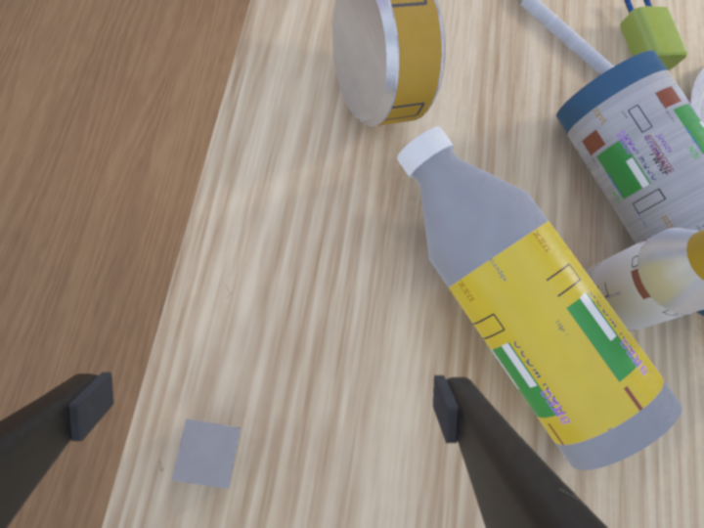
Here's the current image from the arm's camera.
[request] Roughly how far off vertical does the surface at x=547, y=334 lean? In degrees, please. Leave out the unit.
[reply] 51
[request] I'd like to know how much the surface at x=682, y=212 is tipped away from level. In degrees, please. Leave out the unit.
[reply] 53
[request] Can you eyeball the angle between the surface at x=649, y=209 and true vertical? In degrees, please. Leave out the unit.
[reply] 13
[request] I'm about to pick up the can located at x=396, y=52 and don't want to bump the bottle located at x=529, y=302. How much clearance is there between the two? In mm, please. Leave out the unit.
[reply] 12
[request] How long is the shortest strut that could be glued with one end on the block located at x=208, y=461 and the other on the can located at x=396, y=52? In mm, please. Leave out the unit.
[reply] 181
